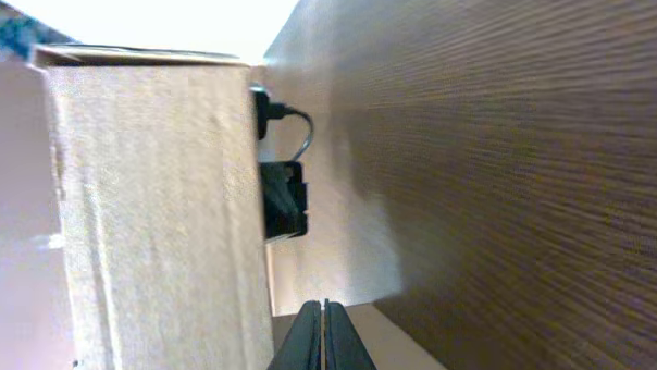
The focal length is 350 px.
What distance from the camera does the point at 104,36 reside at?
618 mm

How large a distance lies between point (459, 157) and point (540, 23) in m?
0.065

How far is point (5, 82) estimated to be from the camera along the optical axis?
2.411ft

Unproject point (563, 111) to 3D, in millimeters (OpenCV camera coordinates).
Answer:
(78, -24, 117)

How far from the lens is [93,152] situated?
4.93 inches

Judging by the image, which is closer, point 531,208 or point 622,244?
point 622,244

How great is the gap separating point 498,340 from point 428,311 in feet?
0.190

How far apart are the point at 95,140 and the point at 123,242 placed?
3.8 cm

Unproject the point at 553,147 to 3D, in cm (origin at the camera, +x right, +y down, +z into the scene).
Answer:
(7.7, -1.3, 12.2)

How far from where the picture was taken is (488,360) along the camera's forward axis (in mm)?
160

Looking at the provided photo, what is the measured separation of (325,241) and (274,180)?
0.558 ft

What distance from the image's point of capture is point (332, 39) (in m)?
0.342

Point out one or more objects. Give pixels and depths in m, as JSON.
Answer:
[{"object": "lid", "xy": [153, 210], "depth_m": 0.130}]

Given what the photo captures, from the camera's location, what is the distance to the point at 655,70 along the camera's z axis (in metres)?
0.092

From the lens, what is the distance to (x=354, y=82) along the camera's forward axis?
0.296 metres

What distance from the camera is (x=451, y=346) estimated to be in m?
0.188

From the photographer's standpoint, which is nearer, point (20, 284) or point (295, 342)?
point (295, 342)

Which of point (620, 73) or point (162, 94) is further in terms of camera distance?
point (162, 94)
